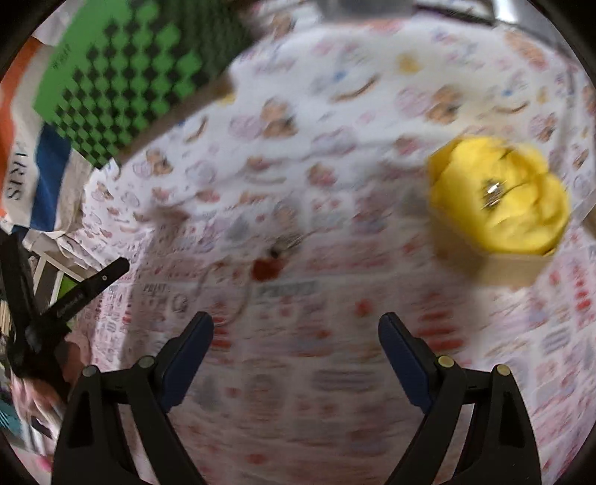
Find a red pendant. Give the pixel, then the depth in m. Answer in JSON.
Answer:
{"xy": [266, 266], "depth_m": 0.198}

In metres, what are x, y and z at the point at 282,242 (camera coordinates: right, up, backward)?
(-0.013, 0.008, -0.204)

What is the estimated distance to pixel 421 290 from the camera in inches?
5.44

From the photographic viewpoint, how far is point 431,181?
0.13 m

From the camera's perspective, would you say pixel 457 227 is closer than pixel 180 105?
Yes

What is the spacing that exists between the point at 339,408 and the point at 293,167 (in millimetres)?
196

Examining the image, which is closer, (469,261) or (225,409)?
(469,261)

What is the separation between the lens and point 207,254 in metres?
0.23

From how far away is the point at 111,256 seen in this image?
0.42 meters

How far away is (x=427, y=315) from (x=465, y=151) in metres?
0.13

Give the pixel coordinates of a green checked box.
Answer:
(141, 74)

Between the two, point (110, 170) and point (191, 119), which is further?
point (110, 170)

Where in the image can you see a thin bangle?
(224, 287)

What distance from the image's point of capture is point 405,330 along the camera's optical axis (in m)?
0.09

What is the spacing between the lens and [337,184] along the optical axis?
20.8 cm

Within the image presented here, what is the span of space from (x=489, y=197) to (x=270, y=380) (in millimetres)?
219

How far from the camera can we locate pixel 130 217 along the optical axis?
27.9 centimetres

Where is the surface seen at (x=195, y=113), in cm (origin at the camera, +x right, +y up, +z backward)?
(-8.1, 11.0, -14.4)

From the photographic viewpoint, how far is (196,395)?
157 millimetres

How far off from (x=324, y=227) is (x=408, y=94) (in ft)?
0.42
